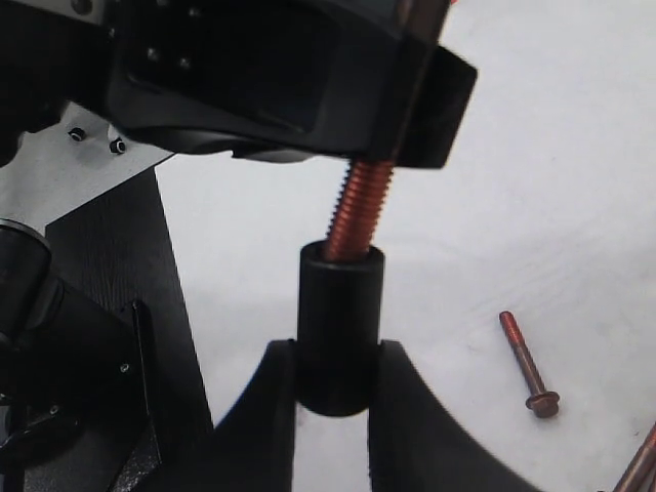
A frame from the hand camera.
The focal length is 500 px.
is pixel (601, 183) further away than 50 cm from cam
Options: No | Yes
No
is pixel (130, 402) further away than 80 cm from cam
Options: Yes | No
No
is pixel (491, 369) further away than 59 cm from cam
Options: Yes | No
No
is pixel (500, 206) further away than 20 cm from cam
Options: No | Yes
Yes
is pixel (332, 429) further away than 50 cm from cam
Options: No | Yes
No
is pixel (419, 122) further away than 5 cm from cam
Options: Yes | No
Yes
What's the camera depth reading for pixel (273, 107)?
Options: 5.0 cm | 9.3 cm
9.3 cm
